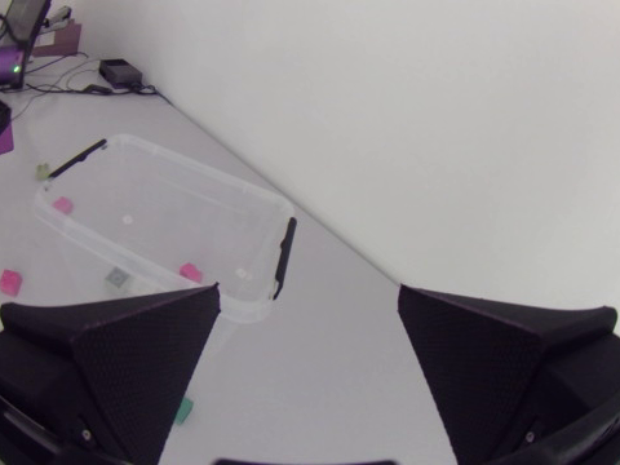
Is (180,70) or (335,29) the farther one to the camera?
(180,70)

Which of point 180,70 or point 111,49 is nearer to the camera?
point 180,70

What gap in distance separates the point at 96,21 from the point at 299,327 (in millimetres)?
1926

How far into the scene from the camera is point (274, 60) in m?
0.61

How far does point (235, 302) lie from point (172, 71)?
0.92 meters

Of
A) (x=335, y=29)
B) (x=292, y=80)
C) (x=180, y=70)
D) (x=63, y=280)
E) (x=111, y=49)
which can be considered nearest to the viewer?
(x=63, y=280)

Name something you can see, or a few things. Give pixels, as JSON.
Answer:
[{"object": "container", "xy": [171, 213]}]

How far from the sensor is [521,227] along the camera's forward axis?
18.41 inches

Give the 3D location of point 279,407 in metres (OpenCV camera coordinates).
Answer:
(-0.041, 0.236, 0.344)

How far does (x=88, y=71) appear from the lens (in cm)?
82.6

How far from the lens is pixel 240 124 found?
736 mm

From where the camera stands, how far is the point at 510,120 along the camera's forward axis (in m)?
0.41

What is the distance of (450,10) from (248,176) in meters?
0.60

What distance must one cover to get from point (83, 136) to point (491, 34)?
3.079 feet

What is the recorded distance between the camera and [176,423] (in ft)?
0.87

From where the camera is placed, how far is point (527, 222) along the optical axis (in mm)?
457

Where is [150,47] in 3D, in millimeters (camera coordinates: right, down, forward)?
(-613, -696, 833)

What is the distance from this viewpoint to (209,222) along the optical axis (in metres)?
0.45
